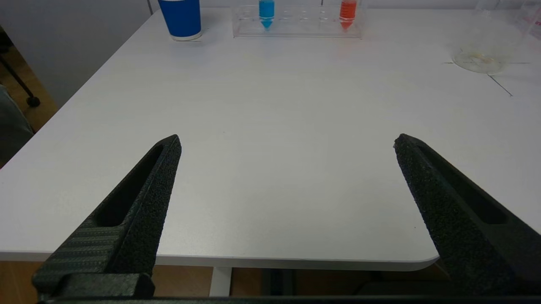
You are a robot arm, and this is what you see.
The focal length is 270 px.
Prompt: What distance is point 310,154 from the camera at? Report lengths in centimeters.
Response: about 29.3 centimetres

Prompt: In this picture, how far from the camera is point 84,85? Report lengths in centimeters.
Response: about 40.3 centimetres

Prompt: Which is farther out, point 236,265 or point 288,43?
Response: point 288,43

Prompt: please estimate depth for point 412,155
Report lengths in centimeters.
Response: about 10.8 centimetres

Prompt: Compare the depth of point 124,65 and point 23,87; which is closer to the camera?
Response: point 124,65

Prompt: Could you tell me how far apart point 236,265 and point 124,65 really are? Report lengths in centimeters.
Response: about 39.0 centimetres

